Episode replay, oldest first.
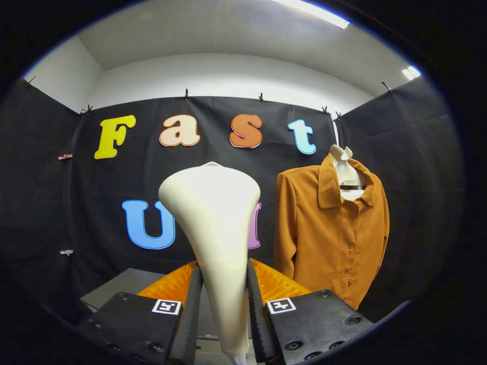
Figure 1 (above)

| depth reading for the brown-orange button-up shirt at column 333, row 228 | 0.386 metres. |
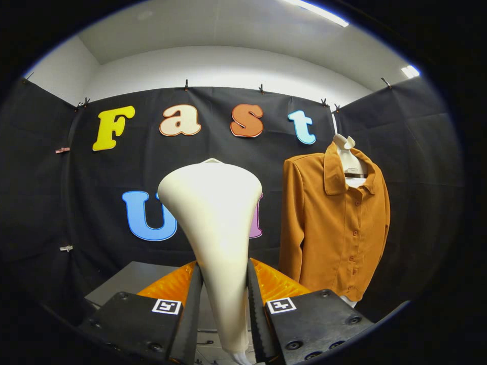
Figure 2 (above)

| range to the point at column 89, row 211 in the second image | 0.681 metres. |
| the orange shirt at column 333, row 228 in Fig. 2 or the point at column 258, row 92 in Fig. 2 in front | The orange shirt at column 333, row 228 in Fig. 2. |
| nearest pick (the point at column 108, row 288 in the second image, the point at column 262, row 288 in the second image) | The point at column 262, row 288 in the second image. |
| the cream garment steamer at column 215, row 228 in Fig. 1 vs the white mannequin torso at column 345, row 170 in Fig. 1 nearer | The cream garment steamer. |
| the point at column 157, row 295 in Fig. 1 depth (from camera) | 0.065 metres. |
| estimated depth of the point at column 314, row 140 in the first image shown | 1.198 metres. |
